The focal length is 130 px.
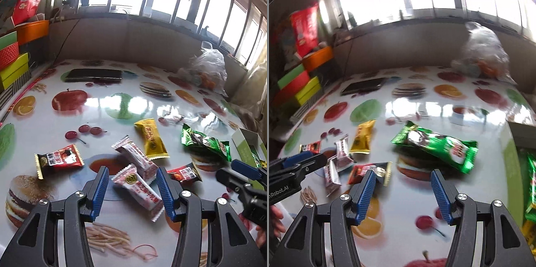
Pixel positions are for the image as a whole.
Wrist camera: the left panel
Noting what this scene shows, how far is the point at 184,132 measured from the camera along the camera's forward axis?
0.754 ft

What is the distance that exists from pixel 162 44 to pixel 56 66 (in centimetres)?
44.1

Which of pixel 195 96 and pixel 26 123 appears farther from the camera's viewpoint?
pixel 195 96

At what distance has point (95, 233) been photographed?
10.5cm

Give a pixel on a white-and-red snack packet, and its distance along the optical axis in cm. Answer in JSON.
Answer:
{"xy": [140, 191], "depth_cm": 13.2}

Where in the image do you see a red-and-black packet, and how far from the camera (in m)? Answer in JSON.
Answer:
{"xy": [59, 160], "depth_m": 0.140}

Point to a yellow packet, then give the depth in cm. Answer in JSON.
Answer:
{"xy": [151, 139], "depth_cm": 18.8}

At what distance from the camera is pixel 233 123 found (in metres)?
0.327

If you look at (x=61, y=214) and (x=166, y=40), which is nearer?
(x=61, y=214)

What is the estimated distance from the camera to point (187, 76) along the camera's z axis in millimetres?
440

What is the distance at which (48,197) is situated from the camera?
116 mm

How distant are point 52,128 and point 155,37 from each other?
0.514 meters

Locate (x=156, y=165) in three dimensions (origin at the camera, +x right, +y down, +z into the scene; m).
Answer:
(0.035, 0.047, 0.179)

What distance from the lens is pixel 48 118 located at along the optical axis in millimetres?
197

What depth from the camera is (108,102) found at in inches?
10.06

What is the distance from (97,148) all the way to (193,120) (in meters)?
0.224

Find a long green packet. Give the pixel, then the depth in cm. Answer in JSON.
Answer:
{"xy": [206, 143], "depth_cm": 20.9}

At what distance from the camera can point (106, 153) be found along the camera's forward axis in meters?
0.177

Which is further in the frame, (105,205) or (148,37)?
(148,37)

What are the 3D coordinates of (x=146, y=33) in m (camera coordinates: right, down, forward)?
(0.056, -0.416, 0.404)

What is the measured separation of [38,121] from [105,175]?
18.6 centimetres
